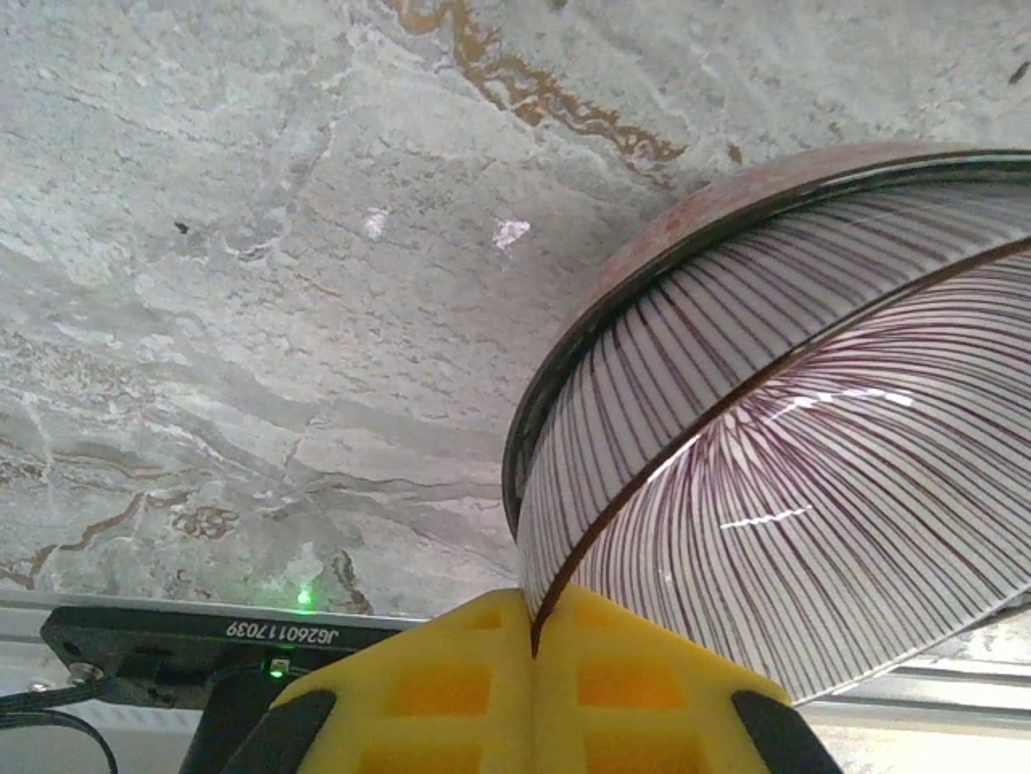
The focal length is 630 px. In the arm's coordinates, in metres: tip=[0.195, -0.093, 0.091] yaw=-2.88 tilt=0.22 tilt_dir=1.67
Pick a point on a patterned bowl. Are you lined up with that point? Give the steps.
Patterned bowl: pixel (770, 439)
Where the gripper would land: (543, 325)
Offset right in the picture ≈ 0.052 m
Offset up in the picture ≈ -0.012 m
Picture right, in the arm's axes = (cos(yaw), sin(yaw)) = (cos(-2.88), sin(-2.88)) = (-0.966, -0.259)
Picture up, in the arm's axes = (-sin(yaw), cos(yaw)) = (0.259, -0.966)
Move = offset right × picture right + offset up × picture up = 0.052 × (-0.966, -0.259) + (-0.012) × (0.259, -0.966) = (-0.053, -0.002) m
Target = tip + move = (0.195, -0.093) + (-0.053, -0.002) = (0.142, -0.095) m
Distance to move = √((-0.053)² + (-0.002)²) = 0.053 m
Lined up (within 0.02 m)? 0.053 ≥ 0.02, so no
